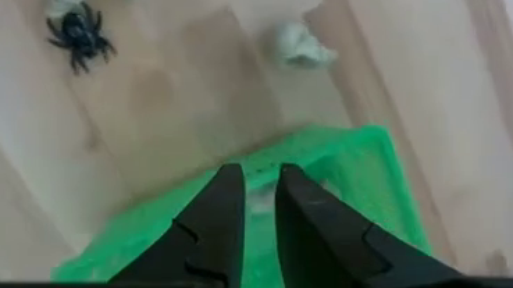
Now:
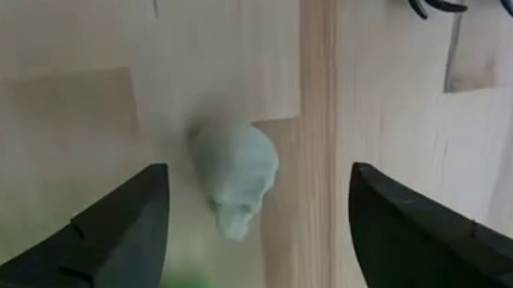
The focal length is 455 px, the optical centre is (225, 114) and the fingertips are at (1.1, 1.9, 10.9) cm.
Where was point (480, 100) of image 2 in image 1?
out of view
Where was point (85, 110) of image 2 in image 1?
[215, 36]
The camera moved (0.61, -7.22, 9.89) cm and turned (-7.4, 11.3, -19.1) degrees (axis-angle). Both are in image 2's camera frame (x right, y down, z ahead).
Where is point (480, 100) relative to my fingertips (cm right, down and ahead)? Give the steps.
In image 1: out of view, so can't triangulate
Estimated depth ≈ 13.3 cm
Right of the camera = (x − centre x) × depth / focal length = (480 − 225) × 13.3 / 455 = 7.5 cm
Down from the camera = (y − centre y) × depth / focal length = (100 − 114) × 13.3 / 455 = -0.4 cm
From the fingertips = (right, down, depth) − fingertips = (7.5, -0.4, 13.3) − (1.1, 1.9, 10.9) = (6.4, -2.3, 2.4) cm
Would the fingertips close on that exact spot? no
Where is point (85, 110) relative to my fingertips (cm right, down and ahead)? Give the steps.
In image 1: (215, 36)
Lens distortion: small
With the camera's turn undone = (215, 36) rotated by (7.4, -11.3, 19.1) degrees = (161, -42)
Disparity in y = -42 − 110 = -152 px
Pixels from centre = -42 − 114 = -156 px
Depth = (focal length × move down − pixels from centre × move ahead) / disparity = (455 × (-7.22) − (-156) × 9.89) / (-152) = (-3285.1 − (-1542.84)) / (-152) = -1742.26 / (-152) = 11.5 cm
Right of the camera = (x − centre x) × depth / focal length = (85 − 225) × 11.5 / 455 = -3.5 cm
Down from the camera = (y − centre y) × depth / focal length = (110 − 114) × 11.5 / 455 = -0.1 cm
From the fingertips = (right, down, depth) − fingertips = (-3.5, -0.1, 11.5) − (1.1, 1.9, 10.9) = (-4.6, -2.0, 0.6) cm
Would the fingertips close on that exact spot? maybe
